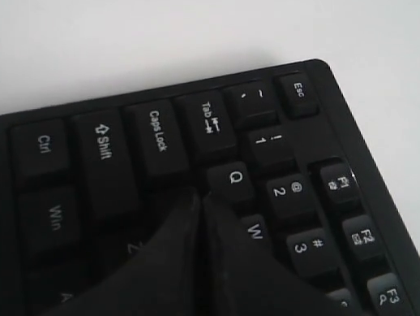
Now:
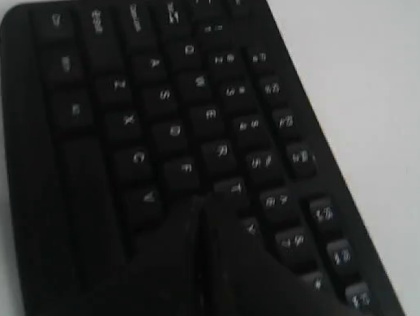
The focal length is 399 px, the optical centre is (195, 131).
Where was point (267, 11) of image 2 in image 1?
[341, 103]
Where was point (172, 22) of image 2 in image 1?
[210, 132]
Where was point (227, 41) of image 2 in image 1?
[290, 158]
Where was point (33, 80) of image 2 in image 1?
[8, 244]
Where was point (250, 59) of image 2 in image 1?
[326, 185]
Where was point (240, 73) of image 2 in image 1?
[313, 209]
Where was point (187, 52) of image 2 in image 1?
[234, 179]
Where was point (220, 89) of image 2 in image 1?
[286, 240]
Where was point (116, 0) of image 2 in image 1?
[130, 102]
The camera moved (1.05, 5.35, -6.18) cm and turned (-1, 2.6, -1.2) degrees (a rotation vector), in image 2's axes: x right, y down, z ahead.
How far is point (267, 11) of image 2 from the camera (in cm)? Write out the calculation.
Same point in image 1: (341, 103)
Lens distortion: small
Corrected for the turn = (341, 103) rotated by (1, -2.6, 1.2) degrees = (322, 99)
Shift in y = 99 - 11 = 88 px
Pixels from centre = 99 - 131 = -32 px
Depth = (focal length * move down - pixels from centre * move ahead) / shift = (399 * 5.35 - (-32) * (-6.18)) / 88 = (2134.65 - 197.76) / 88 = 1936.89 / 88 = 22.0 cm
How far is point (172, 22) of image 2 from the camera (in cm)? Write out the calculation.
Same point in image 1: (210, 132)
Lens distortion: small
Corrected for the turn = (210, 132) rotated by (1, -2.6, 1.2) degrees = (192, 125)
Shift in y = 125 - 22 = 103 px
Pixels from centre = 125 - 131 = -6 px
Depth = (focal length * move down - pixels from centre * move ahead) / shift = (399 * 5.35 - (-6) * (-6.18)) / 103 = (2134.65 - 37.08) / 103 = 2097.57 / 103 = 20.4 cm
